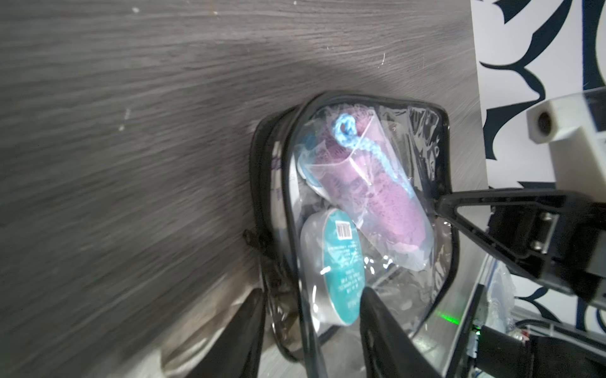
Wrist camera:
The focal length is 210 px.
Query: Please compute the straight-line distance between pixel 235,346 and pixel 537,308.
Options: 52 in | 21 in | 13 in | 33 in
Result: 33 in
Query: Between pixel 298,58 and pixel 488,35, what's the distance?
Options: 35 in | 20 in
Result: 20 in
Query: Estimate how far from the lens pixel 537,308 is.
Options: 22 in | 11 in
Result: 22 in
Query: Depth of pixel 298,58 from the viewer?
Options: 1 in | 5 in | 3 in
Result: 5 in
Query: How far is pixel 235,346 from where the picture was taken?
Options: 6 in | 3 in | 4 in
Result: 3 in
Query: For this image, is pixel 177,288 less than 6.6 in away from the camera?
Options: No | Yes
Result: Yes
